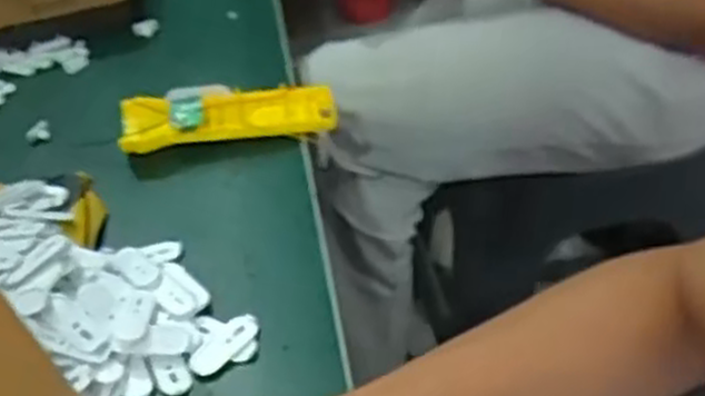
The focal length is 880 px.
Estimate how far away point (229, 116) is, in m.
0.66
